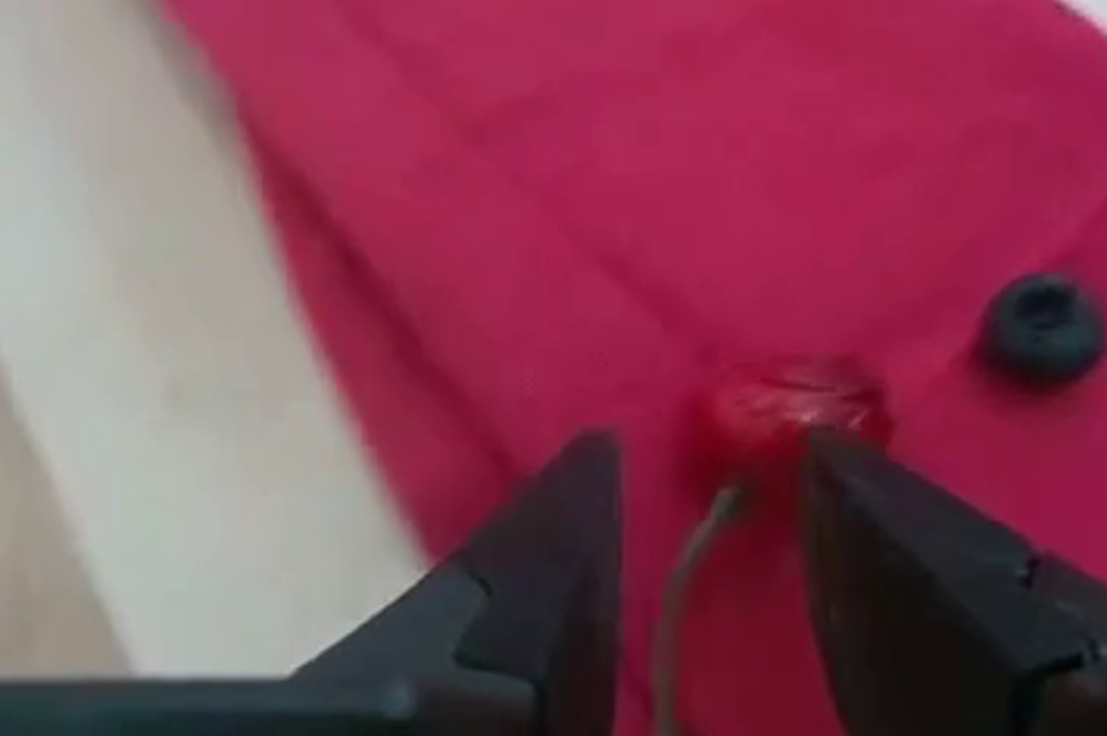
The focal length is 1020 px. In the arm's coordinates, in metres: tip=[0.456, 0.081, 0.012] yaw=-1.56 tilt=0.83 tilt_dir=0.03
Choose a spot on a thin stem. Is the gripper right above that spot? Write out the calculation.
Thin stem: pixel (731, 497)
Where the gripper would land: (703, 503)
Gap right in the image ≈ 0.003 m
Gap up in the image ≈ 0.001 m
Image right, in the arm's axes = (cos(yaw), sin(yaw)) = (cos(-1.56), sin(-1.56)) = (0.011, -1.000)
Image up, in the arm's axes = (-sin(yaw), cos(yaw)) = (1.000, 0.011)
Move = gap right * image right + gap up * image up = 0.003 * (0.011, -1.000) + 0.001 * (1.000, 0.011) = (0.001, -0.003) m
Target = tip + move = (0.456, 0.081) + (0.001, -0.003) = (0.457, 0.078) m
Distance to move = sqrt(0.001^2 + (-0.003)^2) = 0.003 m
Lined up (within 0.02 m)? 0.003 < 0.02, so yes
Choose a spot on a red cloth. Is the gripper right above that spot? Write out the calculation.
Red cloth: pixel (684, 123)
Where the gripper would land: (703, 503)
Gap right in the image ≈ 0.000 m
Gap up in the image ≈ 0.060 m
Image right, in the arm's axes = (cos(yaw), sin(yaw)) = (cos(-1.56), sin(-1.56)) = (0.011, -1.000)
Image up, in the arm's axes = (-sin(yaw), cos(yaw)) = (1.000, 0.011)
Move = gap right * image right + gap up * image up = 0.000 * (0.011, -1.000) + 0.060 * (1.000, 0.011) = (0.060, 0.001) m
Target = tip + move = (0.456, 0.081) + (0.060, 0.001) = (0.516, 0.082) m
Distance to move = sqrt(0.060^2 + 0.001^2) = 0.060 m
Lined up (within 0.02 m)? 0.060 >= 0.02, so no
